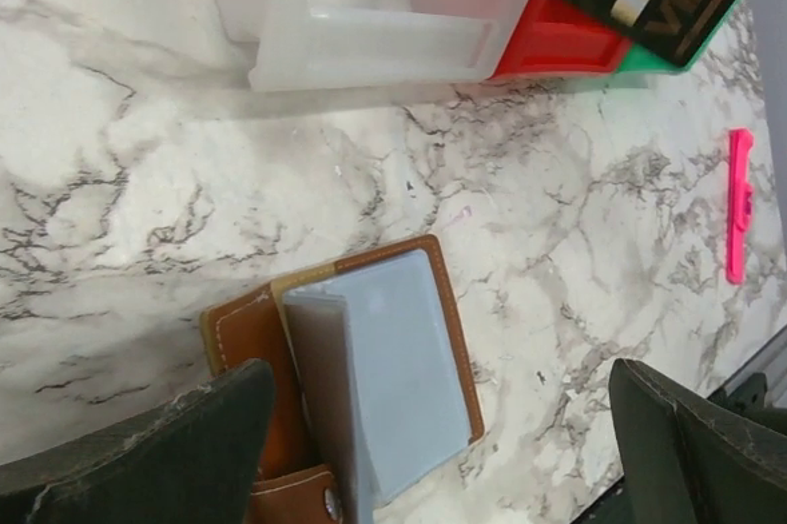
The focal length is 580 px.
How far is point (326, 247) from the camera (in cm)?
23.7
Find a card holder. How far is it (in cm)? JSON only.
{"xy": [369, 309], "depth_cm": 23.8}
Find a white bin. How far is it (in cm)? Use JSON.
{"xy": [350, 28], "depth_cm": 19.9}
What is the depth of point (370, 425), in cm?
23.5
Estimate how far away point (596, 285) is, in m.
0.386
